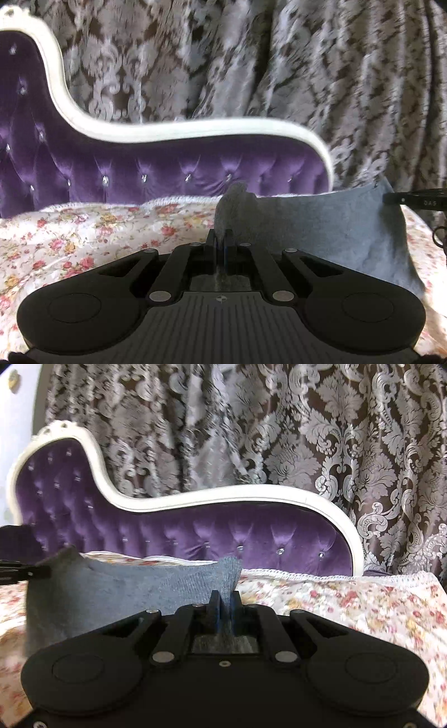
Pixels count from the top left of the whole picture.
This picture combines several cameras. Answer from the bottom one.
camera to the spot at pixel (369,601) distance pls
329 mm

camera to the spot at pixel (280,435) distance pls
426 mm

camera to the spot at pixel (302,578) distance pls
436 mm

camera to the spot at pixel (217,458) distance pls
474 mm

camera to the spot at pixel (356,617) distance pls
296 mm

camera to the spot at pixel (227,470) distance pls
480 mm

